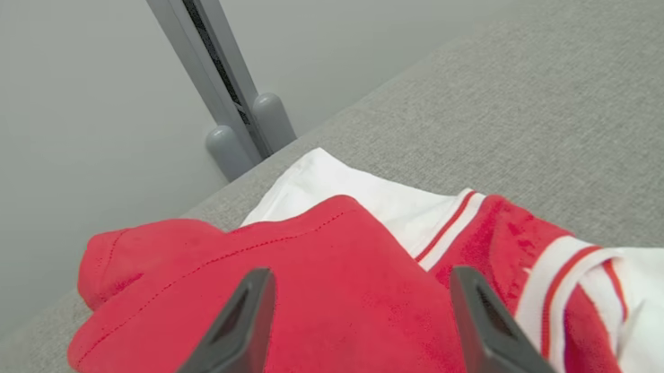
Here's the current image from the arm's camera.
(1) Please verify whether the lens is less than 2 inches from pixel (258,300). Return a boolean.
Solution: False
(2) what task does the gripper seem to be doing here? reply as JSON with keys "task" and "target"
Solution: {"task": "handling or picking up fabric items", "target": "red and white cloth"}
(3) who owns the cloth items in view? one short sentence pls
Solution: Can't tell who owns them from the photo.
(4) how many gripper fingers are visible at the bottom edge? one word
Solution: Two
